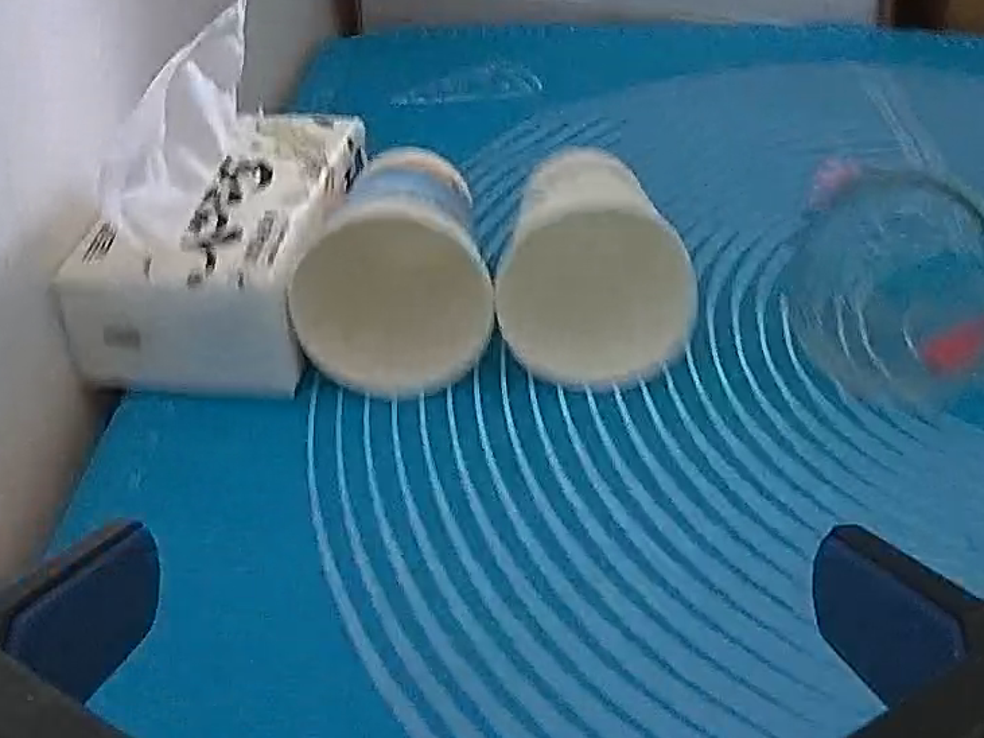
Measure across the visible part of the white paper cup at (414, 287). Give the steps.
Real span ≈ 6.8 cm
Edge pixels: (327, 226), (488, 339)
Span in the image = √((488 − 327)² + (339 − 226)²) = 197 px
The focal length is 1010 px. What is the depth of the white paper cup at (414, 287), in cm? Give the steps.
Depth = focal length × real span / span in the image = 1010 × 6.8 / 197 = 34.9 cm
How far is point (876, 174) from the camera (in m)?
0.321
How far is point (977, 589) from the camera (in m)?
0.266
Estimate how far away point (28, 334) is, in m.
0.326
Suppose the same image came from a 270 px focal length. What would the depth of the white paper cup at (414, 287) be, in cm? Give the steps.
Depth = focal length × real span / span in the image = 270 × 6.8 / 197 = 9.3 cm
